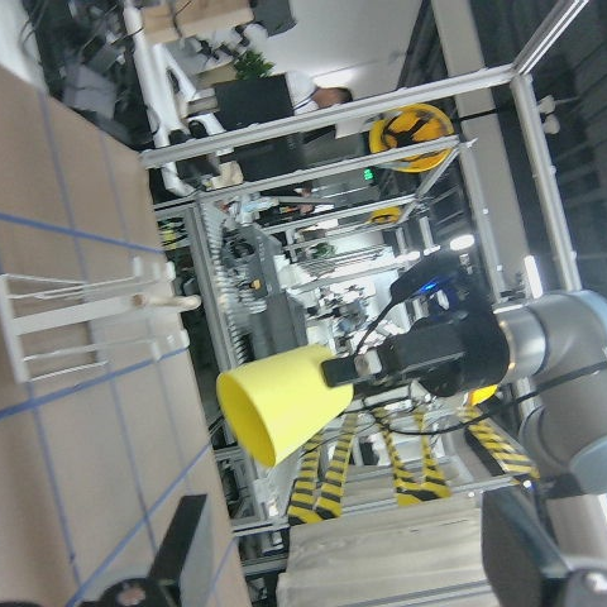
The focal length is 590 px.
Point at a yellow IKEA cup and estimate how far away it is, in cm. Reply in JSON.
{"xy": [276, 398], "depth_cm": 43.3}
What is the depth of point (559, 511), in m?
0.557
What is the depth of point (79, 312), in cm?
68.5
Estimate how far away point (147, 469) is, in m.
1.030
